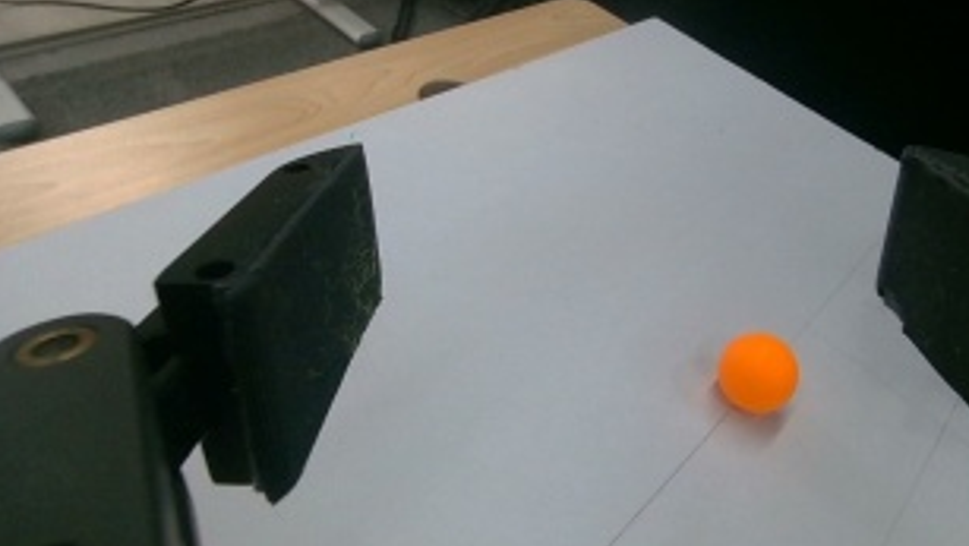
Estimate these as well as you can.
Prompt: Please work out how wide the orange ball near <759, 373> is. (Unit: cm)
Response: ~3.9cm.

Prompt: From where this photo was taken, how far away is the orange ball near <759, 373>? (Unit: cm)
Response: ~33.3cm.

